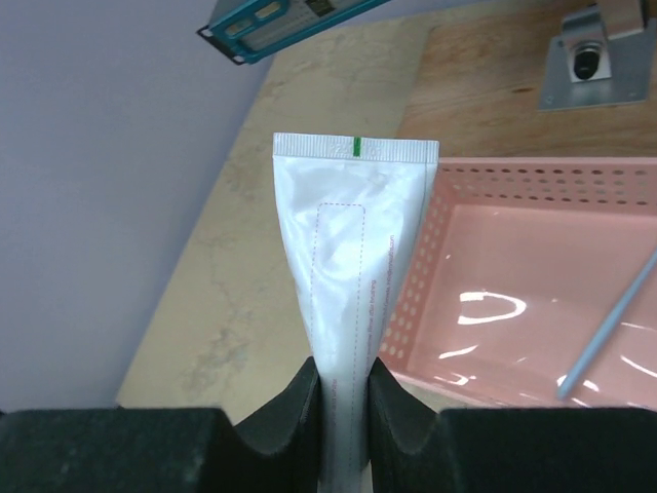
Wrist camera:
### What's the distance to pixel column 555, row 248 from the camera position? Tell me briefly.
40.8 centimetres, roughly.

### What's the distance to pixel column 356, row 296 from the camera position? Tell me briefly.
12.5 centimetres, roughly.

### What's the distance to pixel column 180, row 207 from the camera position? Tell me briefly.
78.6 centimetres, roughly.

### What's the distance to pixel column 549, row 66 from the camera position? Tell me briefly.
47.4 centimetres, roughly.

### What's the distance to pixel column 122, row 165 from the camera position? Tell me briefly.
70.3 centimetres, roughly.

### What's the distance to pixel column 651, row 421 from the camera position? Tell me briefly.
3.2 centimetres, roughly.

